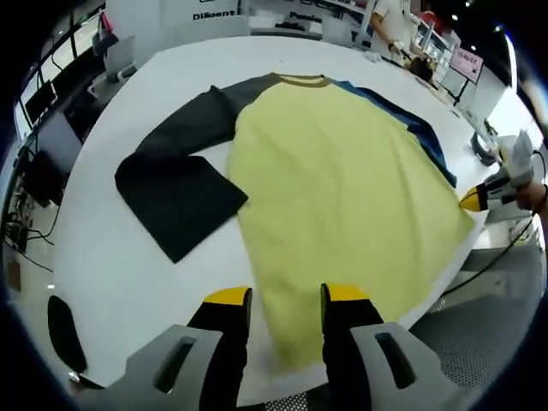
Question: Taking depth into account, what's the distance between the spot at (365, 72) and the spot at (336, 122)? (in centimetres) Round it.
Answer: 48cm

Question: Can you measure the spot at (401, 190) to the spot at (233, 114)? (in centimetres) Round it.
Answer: 24cm

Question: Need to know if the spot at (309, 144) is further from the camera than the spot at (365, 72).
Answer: nope

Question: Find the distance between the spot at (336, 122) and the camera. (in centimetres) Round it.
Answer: 24cm

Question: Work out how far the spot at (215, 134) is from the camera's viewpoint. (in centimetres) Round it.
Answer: 20cm

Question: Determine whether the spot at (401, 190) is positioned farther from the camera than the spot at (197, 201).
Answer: yep

